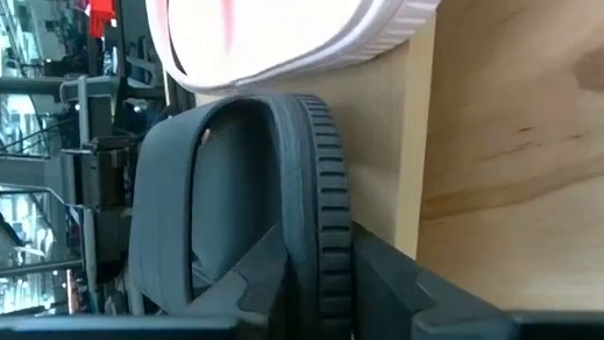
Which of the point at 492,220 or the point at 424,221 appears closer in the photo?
the point at 492,220

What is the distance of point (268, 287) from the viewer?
6.6 centimetres

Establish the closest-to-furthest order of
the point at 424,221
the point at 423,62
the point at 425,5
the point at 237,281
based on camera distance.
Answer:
the point at 237,281
the point at 425,5
the point at 423,62
the point at 424,221

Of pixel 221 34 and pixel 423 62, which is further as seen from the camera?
pixel 221 34

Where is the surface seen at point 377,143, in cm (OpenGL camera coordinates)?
(2.7, 0.9, -13.7)

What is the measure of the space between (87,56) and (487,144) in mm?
4143

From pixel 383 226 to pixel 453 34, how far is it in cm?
9.1

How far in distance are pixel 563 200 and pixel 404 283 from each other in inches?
3.71

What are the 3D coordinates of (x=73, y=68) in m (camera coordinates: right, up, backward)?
(-2.203, 0.982, -3.488)

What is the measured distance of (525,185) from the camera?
0.141m

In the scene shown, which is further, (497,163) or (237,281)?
(497,163)

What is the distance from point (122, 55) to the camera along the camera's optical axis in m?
2.193

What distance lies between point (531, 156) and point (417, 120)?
0.047 metres

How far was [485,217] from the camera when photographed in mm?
156

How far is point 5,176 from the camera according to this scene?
0.465 metres

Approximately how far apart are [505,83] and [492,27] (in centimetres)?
2.3

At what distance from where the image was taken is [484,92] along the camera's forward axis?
15.3 cm

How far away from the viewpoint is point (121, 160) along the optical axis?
461 mm

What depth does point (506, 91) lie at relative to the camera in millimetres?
146

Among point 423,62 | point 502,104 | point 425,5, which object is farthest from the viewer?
point 502,104

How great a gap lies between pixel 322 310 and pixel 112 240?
0.825 meters

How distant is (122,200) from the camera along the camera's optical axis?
1.538 ft

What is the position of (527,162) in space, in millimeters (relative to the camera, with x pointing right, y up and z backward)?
(82, 3, -141)
